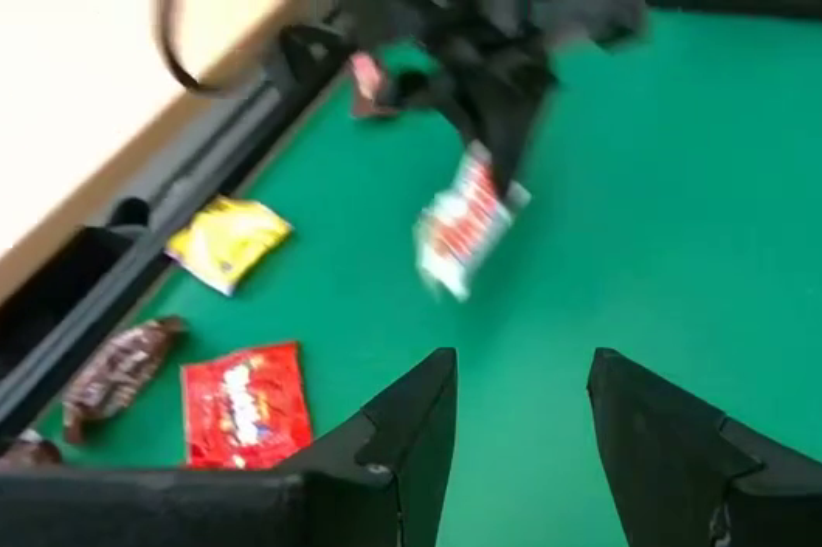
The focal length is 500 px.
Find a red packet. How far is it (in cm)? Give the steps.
Position in the image: (247, 419)
Edge pixels: (185, 420), (304, 400)
Apparent size = √((304 − 185)² + (420 − 400)²) = 121 px
True size ≈ 7.3 cm
Depth = focal length × true size / apparent size = 500 × 7.3 / 121 = 30.2 cm
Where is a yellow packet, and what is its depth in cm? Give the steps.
Position in the image: (230, 234)
Edge pixels: (192, 274), (259, 205)
Apparent size = √((259 − 192)² + (274 − 205)²) = 96 px
True size ≈ 7.1 cm
Depth = focal length × true size / apparent size = 500 × 7.1 / 96 = 37.0 cm
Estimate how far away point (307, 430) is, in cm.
28.8
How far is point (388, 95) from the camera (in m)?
0.337
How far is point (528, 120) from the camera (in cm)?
30.0
